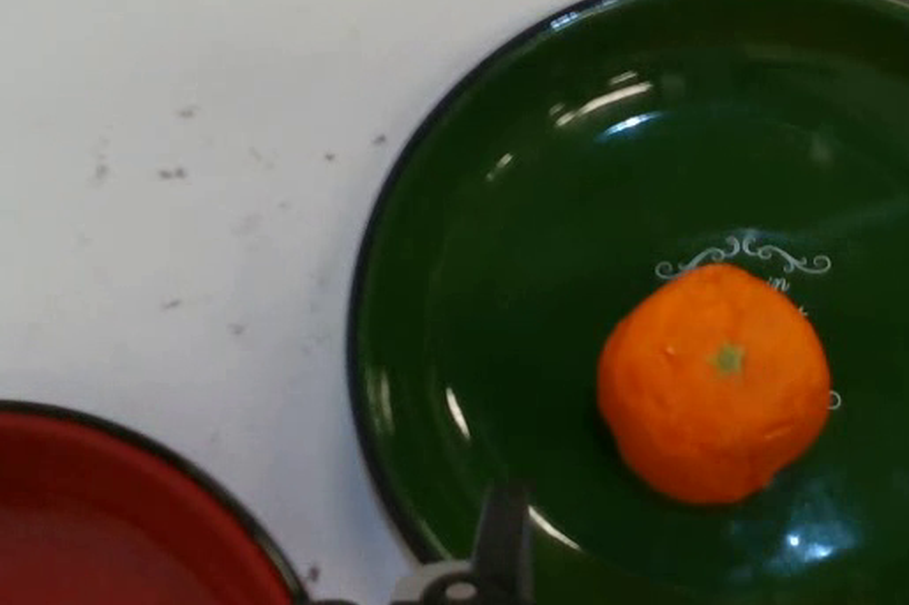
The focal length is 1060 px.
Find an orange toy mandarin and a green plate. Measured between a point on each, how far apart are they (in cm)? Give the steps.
Orange toy mandarin: pixel (712, 380), depth ≈ 27.9 cm
Green plate: pixel (814, 133), depth ≈ 35.1 cm
Gap in the image plane ≈ 8.8 cm
Depth gap = 35.1 - 27.9 = 7.2 cm
Total distance = √(gap in the image plane² + depth gap²) = √(8.8² + 7.2²) = 11.4 cm
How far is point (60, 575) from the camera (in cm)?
31.5
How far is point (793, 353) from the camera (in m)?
0.28
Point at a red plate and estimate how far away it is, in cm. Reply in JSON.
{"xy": [143, 582], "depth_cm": 30.9}
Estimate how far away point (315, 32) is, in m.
0.39
